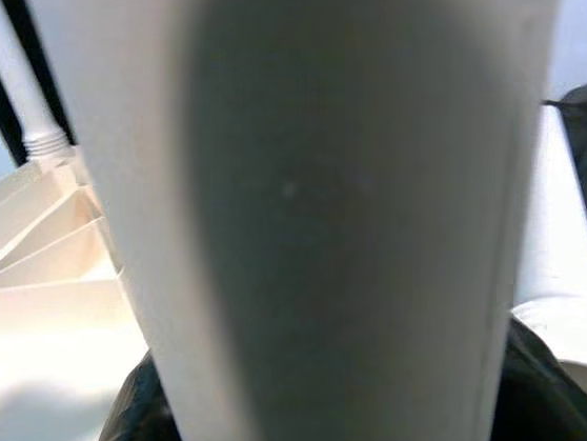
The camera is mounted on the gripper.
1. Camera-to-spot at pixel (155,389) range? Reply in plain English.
Looking through the camera, the spot at pixel (155,389) is about 6.2 centimetres away.
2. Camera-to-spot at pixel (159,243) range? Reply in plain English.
Looking through the camera, the spot at pixel (159,243) is about 4.7 centimetres away.
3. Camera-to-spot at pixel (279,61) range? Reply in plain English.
Looking through the camera, the spot at pixel (279,61) is about 3.7 centimetres away.
